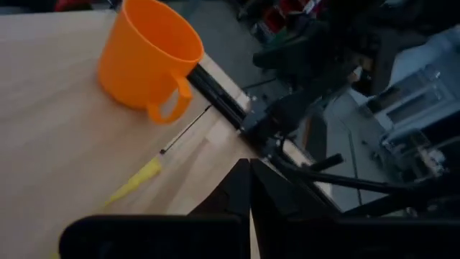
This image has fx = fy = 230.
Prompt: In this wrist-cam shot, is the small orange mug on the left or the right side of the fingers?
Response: Left.

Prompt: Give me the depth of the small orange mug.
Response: About 0.198 m.

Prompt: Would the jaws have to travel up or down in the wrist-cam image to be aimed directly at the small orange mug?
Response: Up.

